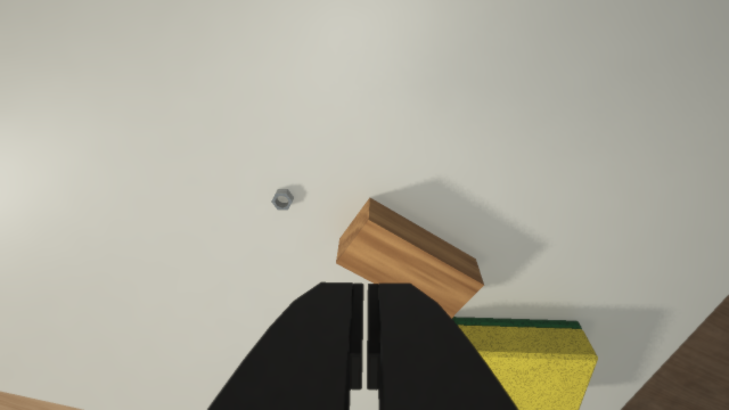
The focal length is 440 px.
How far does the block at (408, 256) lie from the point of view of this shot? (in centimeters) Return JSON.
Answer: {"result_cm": 21.9}
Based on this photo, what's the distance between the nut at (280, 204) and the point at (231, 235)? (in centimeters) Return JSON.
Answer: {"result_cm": 3.7}
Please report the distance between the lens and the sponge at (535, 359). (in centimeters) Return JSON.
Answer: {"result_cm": 24.1}
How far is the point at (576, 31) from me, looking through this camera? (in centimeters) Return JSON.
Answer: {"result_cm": 18.8}
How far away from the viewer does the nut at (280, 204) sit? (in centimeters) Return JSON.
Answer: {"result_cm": 23.1}
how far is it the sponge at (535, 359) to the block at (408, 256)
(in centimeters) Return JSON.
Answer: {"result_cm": 9.5}
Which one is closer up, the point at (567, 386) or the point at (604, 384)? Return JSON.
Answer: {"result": "point at (567, 386)"}
